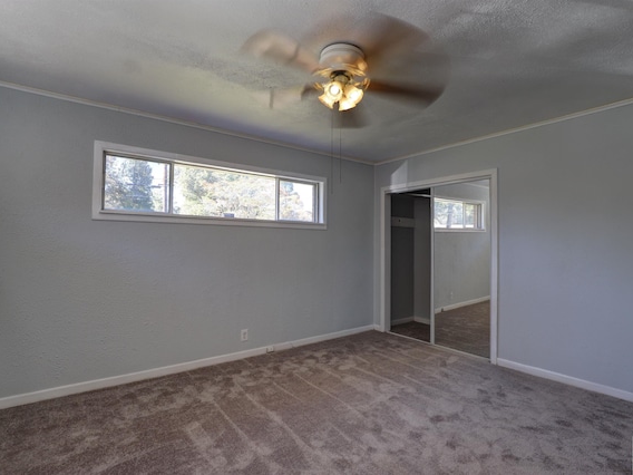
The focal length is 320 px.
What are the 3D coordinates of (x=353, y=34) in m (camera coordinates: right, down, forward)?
(0.21, -1.17, 1.84)

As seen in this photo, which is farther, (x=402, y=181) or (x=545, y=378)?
(x=402, y=181)

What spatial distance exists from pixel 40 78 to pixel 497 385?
4.57 meters

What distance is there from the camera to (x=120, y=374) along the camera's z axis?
292 centimetres

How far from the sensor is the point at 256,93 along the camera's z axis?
2.61 metres

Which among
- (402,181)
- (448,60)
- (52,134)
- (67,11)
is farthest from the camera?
(402,181)

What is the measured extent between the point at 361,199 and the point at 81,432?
12.9ft

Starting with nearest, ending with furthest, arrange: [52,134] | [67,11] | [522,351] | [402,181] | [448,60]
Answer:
[67,11]
[448,60]
[52,134]
[522,351]
[402,181]

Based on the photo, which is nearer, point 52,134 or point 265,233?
point 52,134

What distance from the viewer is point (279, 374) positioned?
3180 millimetres

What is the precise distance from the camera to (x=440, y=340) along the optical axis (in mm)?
4134

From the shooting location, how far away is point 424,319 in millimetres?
5265

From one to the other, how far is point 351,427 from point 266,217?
2413 mm

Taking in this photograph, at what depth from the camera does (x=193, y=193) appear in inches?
133

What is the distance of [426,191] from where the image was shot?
474 centimetres

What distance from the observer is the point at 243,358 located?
3578 millimetres

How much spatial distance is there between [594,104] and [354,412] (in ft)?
10.7

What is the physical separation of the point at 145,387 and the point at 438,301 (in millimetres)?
3475

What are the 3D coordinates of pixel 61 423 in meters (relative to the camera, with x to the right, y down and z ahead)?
(-1.82, 1.33, 2.30)

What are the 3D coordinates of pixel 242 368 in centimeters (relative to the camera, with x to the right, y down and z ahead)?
(-77, 135, 331)

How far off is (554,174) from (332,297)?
9.39ft

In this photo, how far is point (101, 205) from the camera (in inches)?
113

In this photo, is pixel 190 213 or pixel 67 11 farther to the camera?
pixel 190 213
